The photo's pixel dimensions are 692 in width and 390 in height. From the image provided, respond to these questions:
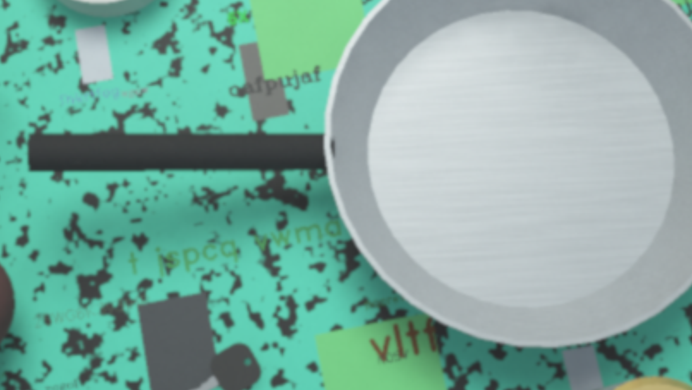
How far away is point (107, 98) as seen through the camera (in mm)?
742

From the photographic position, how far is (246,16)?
0.757 m

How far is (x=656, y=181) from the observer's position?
0.738m

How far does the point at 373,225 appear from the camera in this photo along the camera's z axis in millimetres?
708

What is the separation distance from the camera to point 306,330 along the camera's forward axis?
0.716 metres

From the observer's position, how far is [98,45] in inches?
29.52

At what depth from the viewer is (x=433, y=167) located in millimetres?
735

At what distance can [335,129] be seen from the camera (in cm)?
70.2

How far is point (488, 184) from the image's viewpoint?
0.734 meters
